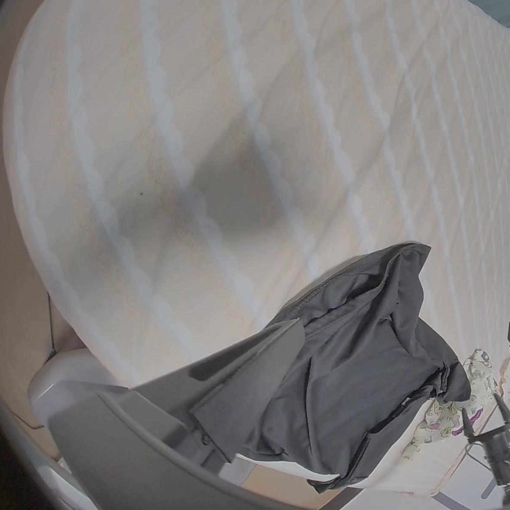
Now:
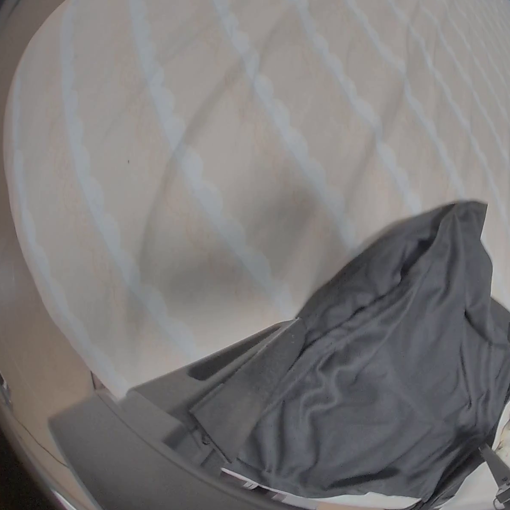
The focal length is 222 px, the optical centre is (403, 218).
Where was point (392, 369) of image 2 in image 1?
[331, 367]
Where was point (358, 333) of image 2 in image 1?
[310, 338]
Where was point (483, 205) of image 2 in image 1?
[427, 248]
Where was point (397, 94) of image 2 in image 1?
[376, 148]
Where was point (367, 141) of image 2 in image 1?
[341, 192]
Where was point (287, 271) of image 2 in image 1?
[264, 291]
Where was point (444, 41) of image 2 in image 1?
[435, 90]
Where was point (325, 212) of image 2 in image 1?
[299, 249]
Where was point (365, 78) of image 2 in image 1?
[351, 132]
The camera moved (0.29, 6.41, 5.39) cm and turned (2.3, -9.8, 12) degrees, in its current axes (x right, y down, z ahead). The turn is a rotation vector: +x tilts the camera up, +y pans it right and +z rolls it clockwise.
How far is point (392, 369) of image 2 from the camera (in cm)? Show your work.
Match in image 1: (331, 367)
Lens distortion: too large to triangulate
Depth ~ 19.0 cm
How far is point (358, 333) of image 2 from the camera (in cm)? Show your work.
Match in image 1: (310, 338)
Lens distortion: too large to triangulate
Depth ~ 17.4 cm
